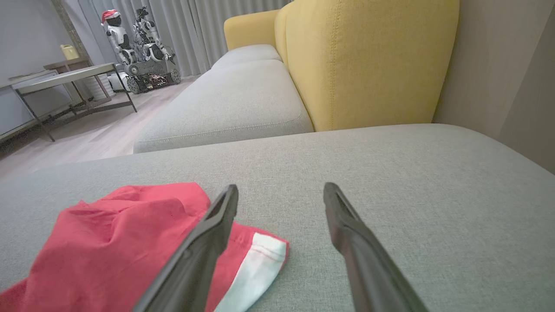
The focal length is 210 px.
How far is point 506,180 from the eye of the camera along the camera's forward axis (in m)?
0.265

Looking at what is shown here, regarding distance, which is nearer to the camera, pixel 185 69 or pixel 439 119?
pixel 439 119

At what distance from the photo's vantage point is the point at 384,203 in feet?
0.832

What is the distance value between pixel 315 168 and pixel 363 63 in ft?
1.035

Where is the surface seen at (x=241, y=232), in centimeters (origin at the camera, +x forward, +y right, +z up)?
(23.1, -4.0, -6.4)

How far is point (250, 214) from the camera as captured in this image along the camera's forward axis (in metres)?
0.261

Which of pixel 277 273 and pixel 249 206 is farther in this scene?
pixel 249 206

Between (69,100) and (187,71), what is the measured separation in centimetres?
171.5

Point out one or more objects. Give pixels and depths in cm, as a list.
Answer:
- yellow backrest (364, 61): 47.3 cm
- table (65, 78): 158.1 cm

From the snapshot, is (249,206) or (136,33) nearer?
(249,206)

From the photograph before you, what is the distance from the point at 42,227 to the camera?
0.957 ft

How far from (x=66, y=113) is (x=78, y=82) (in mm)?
435

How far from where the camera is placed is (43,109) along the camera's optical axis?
194.6cm

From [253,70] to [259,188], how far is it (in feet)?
3.341

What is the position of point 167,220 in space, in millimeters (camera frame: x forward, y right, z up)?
(231, -120, -52)

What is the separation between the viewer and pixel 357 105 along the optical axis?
532 millimetres

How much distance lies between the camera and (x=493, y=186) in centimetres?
25.8

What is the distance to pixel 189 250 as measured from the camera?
71 mm
